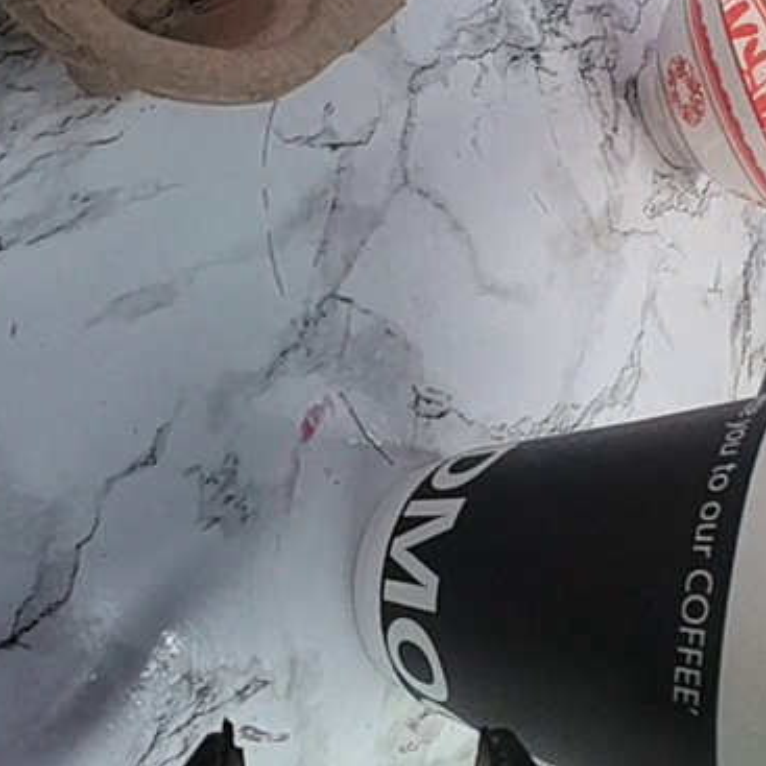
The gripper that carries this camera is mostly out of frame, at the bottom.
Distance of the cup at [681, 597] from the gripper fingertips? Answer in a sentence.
Distance is 0.051 m.
